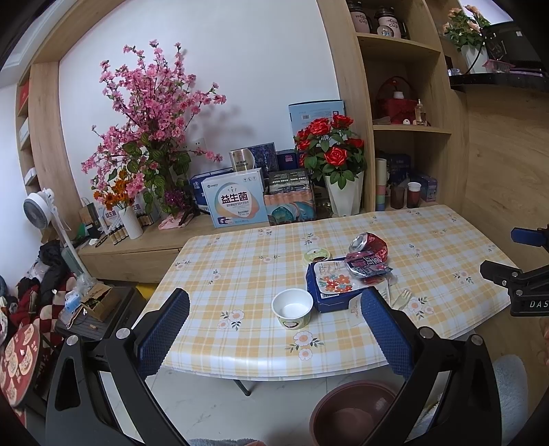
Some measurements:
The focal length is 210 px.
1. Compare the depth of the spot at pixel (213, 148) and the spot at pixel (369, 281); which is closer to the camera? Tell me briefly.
the spot at pixel (369, 281)
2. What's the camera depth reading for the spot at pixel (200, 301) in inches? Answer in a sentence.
That's 21.1 in.
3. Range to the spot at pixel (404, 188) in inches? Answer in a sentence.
That's 32.5 in.
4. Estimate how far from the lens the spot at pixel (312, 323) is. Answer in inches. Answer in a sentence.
Its depth is about 16.7 in.
